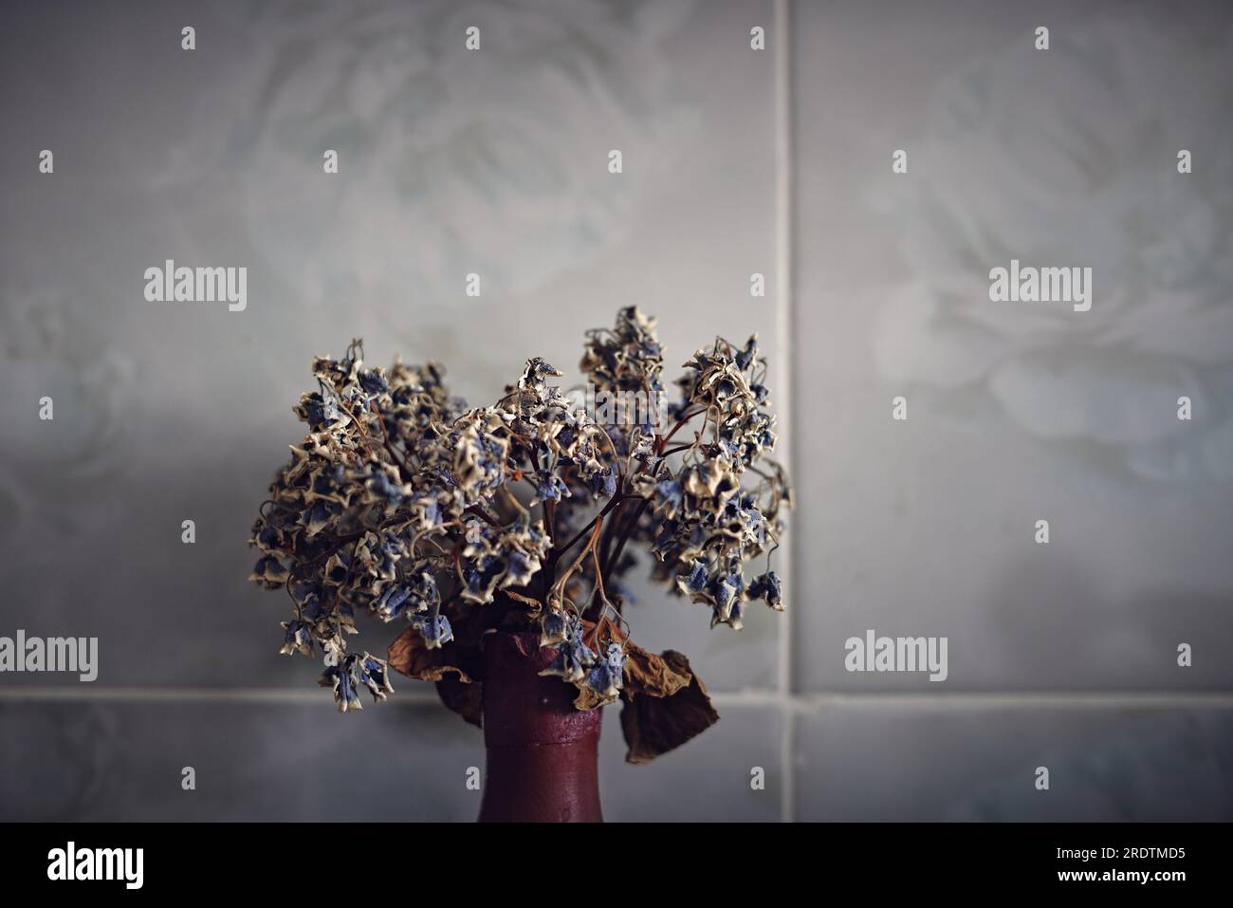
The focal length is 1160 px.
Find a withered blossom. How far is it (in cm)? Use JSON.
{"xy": [526, 522], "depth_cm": 34.7}
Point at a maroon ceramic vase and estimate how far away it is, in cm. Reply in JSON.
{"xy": [534, 740], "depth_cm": 36.8}
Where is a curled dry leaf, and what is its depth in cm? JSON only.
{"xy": [666, 714], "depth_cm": 39.7}
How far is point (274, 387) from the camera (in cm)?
47.4
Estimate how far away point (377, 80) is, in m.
0.479
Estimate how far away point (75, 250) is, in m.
0.478
